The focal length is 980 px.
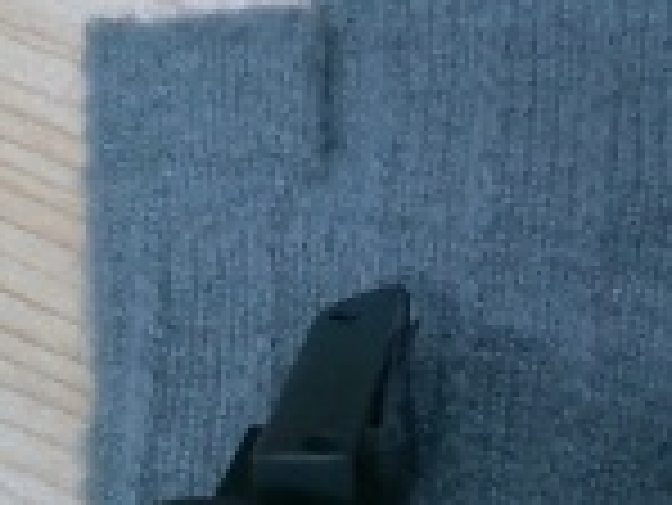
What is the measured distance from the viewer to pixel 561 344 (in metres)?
0.097

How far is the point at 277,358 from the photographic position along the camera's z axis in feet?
0.343

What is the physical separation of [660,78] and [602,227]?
18mm

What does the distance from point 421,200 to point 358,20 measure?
0.025 m

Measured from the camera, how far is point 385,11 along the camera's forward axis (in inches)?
4.51

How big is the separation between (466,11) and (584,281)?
0.034 metres

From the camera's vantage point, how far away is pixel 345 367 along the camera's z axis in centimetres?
8.2

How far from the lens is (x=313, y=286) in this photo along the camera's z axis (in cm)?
10.5

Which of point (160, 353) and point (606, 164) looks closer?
point (606, 164)

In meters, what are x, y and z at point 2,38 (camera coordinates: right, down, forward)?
(-0.043, -0.028, 0.138)

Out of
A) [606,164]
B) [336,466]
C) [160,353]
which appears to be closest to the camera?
[336,466]

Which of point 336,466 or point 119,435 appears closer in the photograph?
point 336,466

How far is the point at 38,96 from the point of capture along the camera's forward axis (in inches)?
5.34

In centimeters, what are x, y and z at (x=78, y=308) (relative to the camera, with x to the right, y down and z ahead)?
(-3.1, 0.7, 12.9)

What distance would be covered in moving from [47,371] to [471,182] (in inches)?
2.36

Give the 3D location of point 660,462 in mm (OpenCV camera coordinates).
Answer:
(33, 21, 94)

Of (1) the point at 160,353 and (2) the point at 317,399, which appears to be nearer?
(2) the point at 317,399

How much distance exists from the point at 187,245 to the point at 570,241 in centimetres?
4.3

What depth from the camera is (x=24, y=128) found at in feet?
0.443

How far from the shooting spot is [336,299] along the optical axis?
0.104 metres

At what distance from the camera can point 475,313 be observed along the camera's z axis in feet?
0.325

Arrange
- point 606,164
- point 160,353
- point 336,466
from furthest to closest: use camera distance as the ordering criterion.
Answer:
point 160,353
point 606,164
point 336,466
